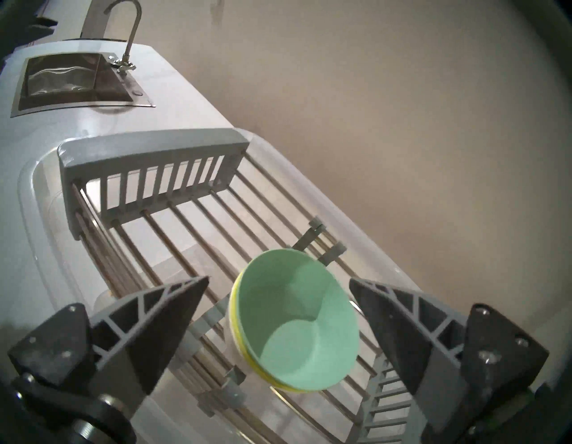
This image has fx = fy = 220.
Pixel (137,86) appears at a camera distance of 0.68 metres.
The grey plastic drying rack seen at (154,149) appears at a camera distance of 0.19 metres.
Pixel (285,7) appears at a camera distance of 0.81 metres.
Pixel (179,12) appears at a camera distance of 1.13 metres.
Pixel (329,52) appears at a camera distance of 0.79 metres.
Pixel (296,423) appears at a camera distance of 0.28 metres.
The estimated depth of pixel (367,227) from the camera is 0.92 metres.
